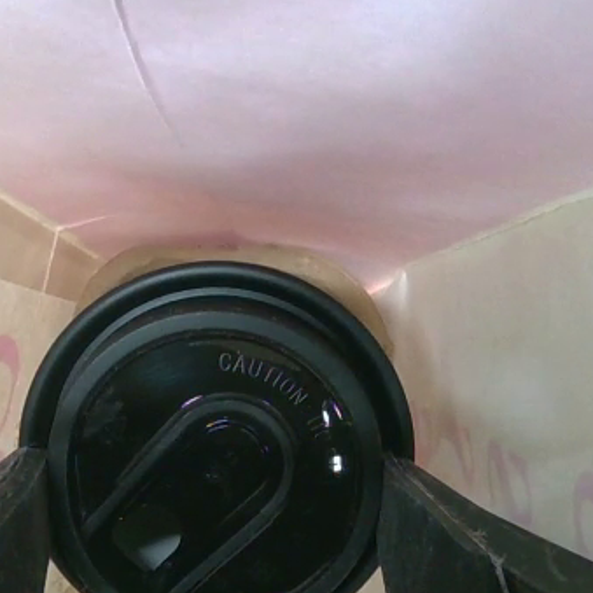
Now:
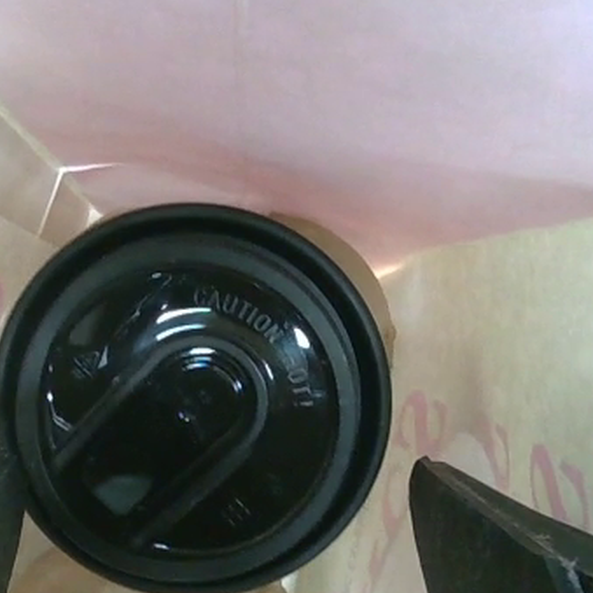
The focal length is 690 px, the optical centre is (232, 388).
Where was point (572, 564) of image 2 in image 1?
on the gripper
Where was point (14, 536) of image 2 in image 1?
on the gripper
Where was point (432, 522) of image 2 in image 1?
on the gripper
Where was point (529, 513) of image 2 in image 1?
on the gripper
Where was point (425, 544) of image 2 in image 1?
on the gripper
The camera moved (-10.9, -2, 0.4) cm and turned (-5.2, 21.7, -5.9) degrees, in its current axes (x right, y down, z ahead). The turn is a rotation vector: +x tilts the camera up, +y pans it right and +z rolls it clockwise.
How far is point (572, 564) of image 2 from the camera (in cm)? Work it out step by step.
Same point in image 1: it moves with the camera, so can't triangulate
Depth by eye ≈ 8.7 cm
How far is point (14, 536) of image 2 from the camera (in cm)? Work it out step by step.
Same point in image 1: it moves with the camera, so can't triangulate
Depth by eye ≈ 14.4 cm
